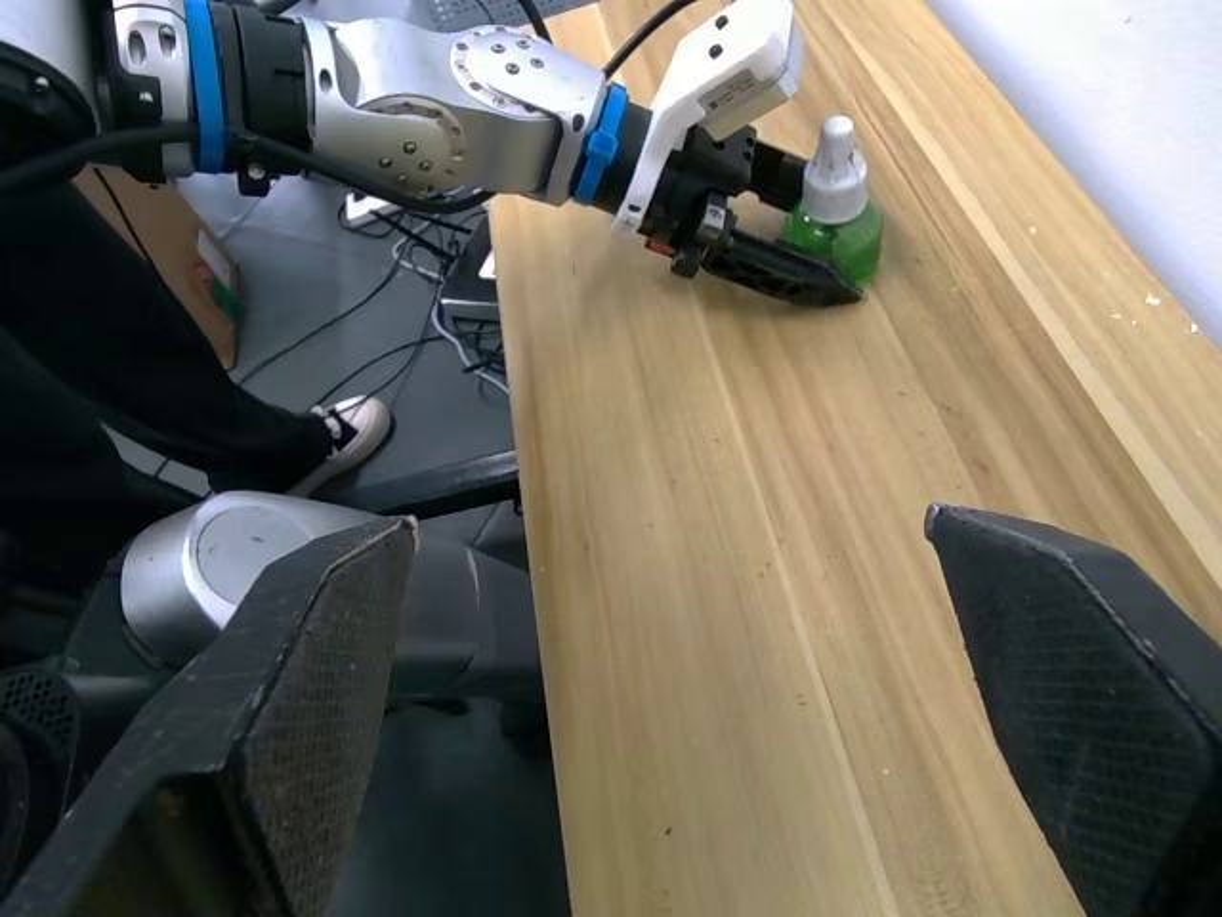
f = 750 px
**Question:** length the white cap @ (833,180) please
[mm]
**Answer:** Looks like 48 millimeters.

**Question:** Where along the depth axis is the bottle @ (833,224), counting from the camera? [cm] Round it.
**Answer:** The camera is 35 centimeters from the bottle @ (833,224).

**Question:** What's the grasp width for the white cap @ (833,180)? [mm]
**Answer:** 28 millimeters wide.

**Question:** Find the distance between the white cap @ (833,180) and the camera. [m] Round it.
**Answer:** The depth is 0.34 meters.

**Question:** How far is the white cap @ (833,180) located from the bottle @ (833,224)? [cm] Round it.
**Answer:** approx 2 centimeters

